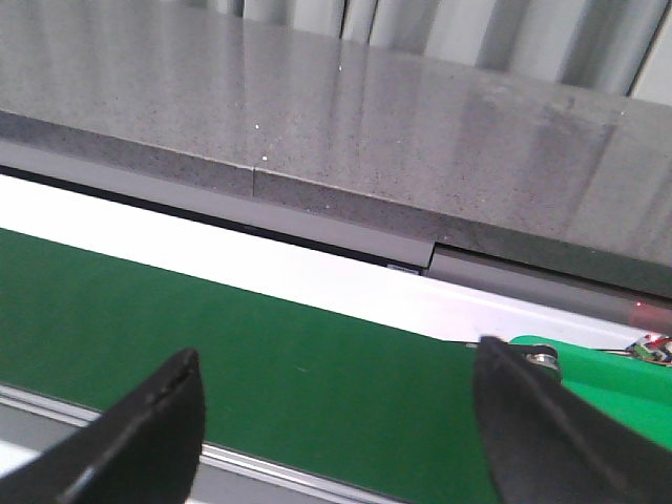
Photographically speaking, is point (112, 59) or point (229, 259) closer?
point (229, 259)

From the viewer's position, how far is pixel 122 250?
57.9 cm

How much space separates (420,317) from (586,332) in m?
0.178

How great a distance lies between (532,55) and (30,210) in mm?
832

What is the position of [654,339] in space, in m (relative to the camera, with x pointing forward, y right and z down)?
(0.542, 0.328, 0.103)

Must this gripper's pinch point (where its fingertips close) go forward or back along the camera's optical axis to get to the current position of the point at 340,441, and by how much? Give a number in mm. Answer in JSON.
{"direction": "forward", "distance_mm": 227}

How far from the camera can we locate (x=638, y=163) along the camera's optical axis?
0.703m

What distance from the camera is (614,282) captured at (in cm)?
53.5

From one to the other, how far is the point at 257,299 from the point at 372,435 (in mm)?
152

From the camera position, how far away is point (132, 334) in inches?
15.56

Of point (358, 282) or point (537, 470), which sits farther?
point (358, 282)

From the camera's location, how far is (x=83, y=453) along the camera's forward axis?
7.4 cm

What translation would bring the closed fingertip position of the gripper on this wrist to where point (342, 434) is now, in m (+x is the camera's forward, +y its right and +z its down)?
(0.231, 0.001, 0.099)

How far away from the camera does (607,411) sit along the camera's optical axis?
46.5cm

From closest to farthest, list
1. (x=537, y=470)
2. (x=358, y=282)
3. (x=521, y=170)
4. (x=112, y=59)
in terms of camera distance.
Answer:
(x=537, y=470) < (x=358, y=282) < (x=521, y=170) < (x=112, y=59)

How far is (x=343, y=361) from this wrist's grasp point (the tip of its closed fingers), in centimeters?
28.6

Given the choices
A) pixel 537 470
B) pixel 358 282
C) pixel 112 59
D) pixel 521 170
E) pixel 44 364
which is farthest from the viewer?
pixel 112 59

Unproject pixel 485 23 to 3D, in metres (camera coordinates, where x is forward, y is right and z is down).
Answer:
(0.899, 0.252, -0.377)

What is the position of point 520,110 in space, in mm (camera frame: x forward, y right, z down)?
(803, 280, -203)

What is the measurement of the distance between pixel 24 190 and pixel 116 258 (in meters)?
0.285

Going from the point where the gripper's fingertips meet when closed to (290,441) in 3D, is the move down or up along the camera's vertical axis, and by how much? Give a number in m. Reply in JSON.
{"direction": "down", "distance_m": 0.100}

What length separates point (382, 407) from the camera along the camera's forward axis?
36.8cm

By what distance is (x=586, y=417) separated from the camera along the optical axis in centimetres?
8.1

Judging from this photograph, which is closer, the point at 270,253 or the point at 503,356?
the point at 503,356

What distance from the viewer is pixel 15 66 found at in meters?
0.686

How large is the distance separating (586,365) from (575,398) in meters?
0.450

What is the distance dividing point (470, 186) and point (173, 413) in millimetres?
535
